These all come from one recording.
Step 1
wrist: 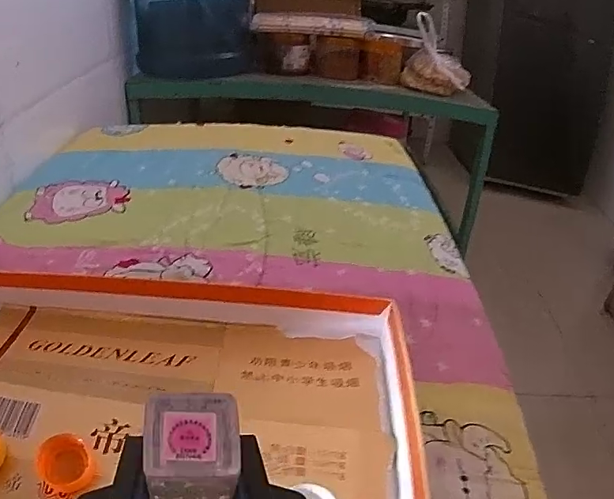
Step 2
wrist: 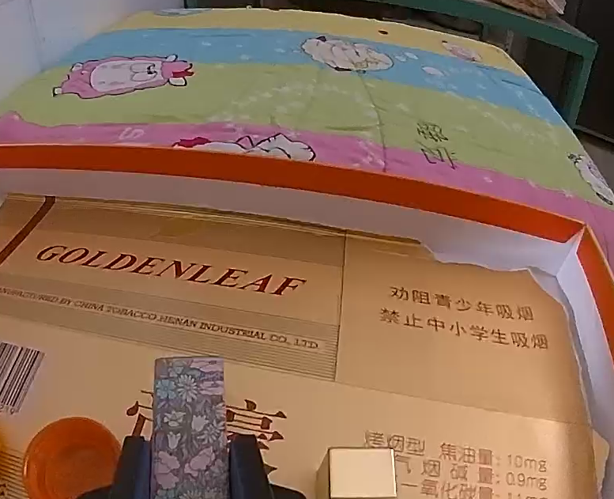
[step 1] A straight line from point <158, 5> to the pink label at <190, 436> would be 1045 millimeters long.
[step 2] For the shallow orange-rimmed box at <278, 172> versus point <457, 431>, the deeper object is the shallow orange-rimmed box at <278, 172>.
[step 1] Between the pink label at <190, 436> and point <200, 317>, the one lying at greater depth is point <200, 317>.
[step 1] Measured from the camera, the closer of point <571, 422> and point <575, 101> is point <571, 422>.
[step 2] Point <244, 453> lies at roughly 106 millimeters from the camera.
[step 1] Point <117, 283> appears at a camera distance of 314 millimeters.
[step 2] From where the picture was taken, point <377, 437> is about 140 millimeters away.
